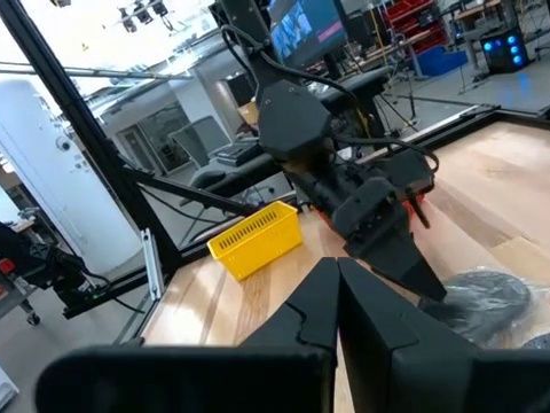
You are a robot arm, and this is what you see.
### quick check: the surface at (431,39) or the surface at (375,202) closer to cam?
the surface at (375,202)

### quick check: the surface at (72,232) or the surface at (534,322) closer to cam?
the surface at (534,322)

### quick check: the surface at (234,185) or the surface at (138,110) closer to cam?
the surface at (234,185)

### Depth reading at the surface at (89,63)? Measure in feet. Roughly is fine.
13 feet

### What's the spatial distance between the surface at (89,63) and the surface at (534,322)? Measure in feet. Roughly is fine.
15 feet

